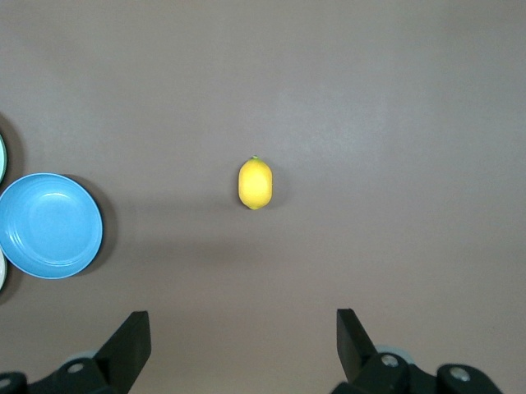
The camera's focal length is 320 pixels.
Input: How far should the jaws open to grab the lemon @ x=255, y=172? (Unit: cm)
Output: About 5.7 centimeters.
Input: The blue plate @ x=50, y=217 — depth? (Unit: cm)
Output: About 58.2 centimeters.
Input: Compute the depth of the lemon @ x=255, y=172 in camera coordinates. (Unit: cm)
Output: About 53.9 centimeters.
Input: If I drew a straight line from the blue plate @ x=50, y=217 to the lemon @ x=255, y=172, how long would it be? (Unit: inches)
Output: About 15.3 inches.
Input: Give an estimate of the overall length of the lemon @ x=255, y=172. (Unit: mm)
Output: About 92 millimeters.
